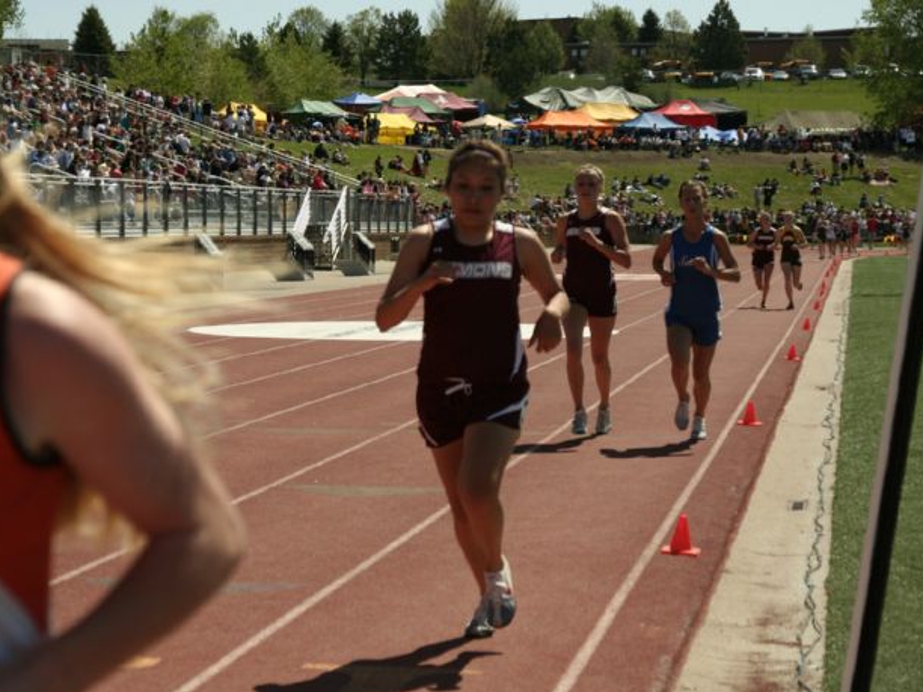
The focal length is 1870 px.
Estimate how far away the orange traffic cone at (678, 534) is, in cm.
1027.3
